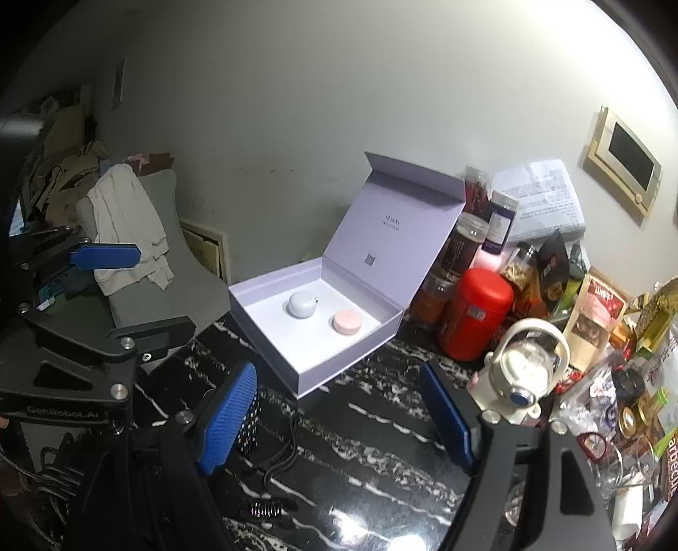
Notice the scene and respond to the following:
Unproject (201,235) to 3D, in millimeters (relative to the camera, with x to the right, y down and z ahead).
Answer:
(-596, -255, 1021)

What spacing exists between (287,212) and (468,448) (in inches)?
31.05

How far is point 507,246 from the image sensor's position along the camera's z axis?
17.60 inches

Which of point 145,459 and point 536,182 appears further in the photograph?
point 536,182

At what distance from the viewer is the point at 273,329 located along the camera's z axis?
453 mm

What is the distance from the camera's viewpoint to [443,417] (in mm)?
82

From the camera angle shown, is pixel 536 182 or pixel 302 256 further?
pixel 302 256

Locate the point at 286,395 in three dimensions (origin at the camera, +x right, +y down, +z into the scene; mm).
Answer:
(-73, 148, 351)

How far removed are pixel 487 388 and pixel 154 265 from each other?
3.424 ft

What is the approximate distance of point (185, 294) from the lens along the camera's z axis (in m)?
0.88

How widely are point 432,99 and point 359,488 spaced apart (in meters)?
0.72

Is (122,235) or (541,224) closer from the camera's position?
(541,224)

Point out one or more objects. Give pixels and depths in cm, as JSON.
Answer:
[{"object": "pink round case", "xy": [348, 321], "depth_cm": 46.3}, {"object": "polka-dot clip", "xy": [250, 424], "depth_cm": 28.2}, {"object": "open lavender box", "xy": [271, 352], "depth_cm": 36.5}, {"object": "red canister", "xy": [475, 314], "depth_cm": 38.3}, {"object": "white round case", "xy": [302, 304], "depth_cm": 46.8}]

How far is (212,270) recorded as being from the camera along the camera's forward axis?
1056mm

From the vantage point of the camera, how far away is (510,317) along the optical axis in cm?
38.6

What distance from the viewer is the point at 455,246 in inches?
16.69

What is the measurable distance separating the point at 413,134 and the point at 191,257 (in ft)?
3.06

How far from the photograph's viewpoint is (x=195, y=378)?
0.34 meters
